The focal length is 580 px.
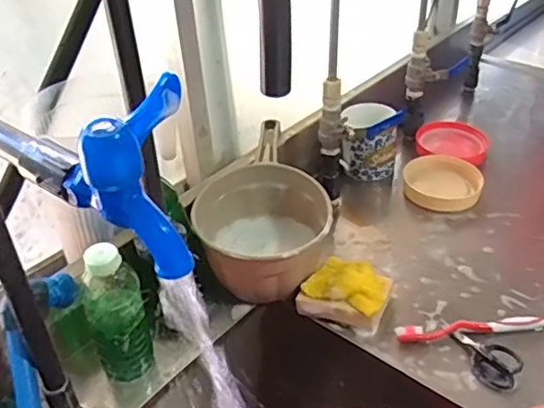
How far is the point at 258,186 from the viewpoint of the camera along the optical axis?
79.8 centimetres

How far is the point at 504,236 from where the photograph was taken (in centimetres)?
82.2

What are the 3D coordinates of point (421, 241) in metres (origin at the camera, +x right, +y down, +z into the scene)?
(0.215, 0.054, 0.815)

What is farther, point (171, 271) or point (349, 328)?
point (349, 328)

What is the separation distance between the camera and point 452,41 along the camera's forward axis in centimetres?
131.2

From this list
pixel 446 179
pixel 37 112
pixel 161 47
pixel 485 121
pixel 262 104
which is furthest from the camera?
pixel 262 104

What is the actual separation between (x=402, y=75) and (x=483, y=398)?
0.569 m

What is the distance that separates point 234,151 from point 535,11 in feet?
3.796

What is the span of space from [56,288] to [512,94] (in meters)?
1.010

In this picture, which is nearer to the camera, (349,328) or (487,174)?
(349,328)

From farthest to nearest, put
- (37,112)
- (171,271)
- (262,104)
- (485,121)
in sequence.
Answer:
(262,104)
(485,121)
(37,112)
(171,271)

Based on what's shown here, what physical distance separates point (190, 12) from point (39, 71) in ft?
0.652

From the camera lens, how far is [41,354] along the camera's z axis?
0.565m

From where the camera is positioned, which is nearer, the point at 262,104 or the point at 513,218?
the point at 513,218

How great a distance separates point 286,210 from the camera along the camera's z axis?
2.622ft

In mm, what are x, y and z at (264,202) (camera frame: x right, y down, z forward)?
(-9, -2, 807)

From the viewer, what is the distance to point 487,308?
2.327 ft

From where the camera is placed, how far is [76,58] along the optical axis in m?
0.684

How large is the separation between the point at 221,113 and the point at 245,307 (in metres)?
0.301

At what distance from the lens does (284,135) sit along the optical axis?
86.6 centimetres

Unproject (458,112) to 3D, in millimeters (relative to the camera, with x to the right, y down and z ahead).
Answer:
(384, -188, 1161)

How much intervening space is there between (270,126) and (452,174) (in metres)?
0.308

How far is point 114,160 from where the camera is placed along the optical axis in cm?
29.1
